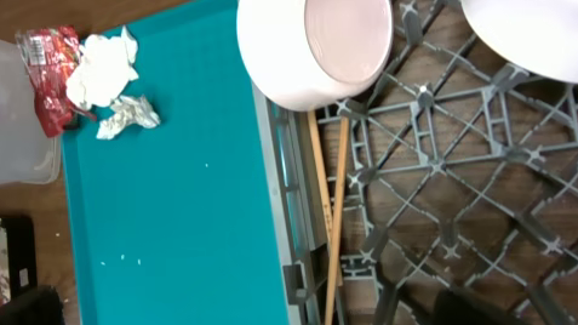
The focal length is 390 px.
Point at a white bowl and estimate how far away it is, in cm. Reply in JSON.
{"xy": [315, 9], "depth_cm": 24.2}
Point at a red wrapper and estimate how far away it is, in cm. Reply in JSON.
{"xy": [49, 45], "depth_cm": 47.4}
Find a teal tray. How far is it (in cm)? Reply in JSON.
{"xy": [181, 286], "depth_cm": 44.4}
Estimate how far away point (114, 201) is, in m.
0.486
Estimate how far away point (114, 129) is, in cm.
46.1
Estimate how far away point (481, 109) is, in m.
0.303
